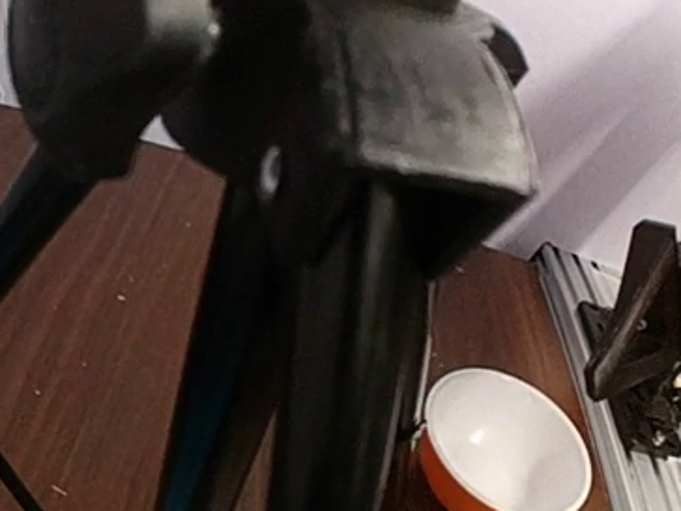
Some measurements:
| the spot at pixel 642,504 distance from viewpoint | 0.43 m |
| the spot at pixel 595,233 vs the spot at pixel 14,500 depth delta | 0.45 m |
| farther from lens, the spot at pixel 292,435 or the spot at pixel 156,369 | The spot at pixel 156,369 |
| the spot at pixel 595,233 → the spot at pixel 156,369 length | 0.56 m |
| the spot at pixel 4,326 distance from viewpoint | 0.37 m |
| est. distance the spot at pixel 4,326 to the spot at pixel 333,148 | 0.38 m |
| the spot at pixel 333,148 camera distance | 0.05 m |
